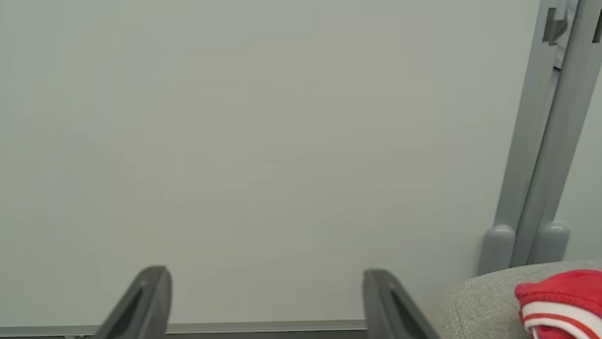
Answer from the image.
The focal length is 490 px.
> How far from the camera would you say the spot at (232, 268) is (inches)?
About 27 in.
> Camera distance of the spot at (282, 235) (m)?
About 0.67 m.
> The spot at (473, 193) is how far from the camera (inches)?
About 26 in.
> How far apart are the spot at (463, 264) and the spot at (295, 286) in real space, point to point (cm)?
About 24 cm.
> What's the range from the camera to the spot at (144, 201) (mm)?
About 639 mm.
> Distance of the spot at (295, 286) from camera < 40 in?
Yes.
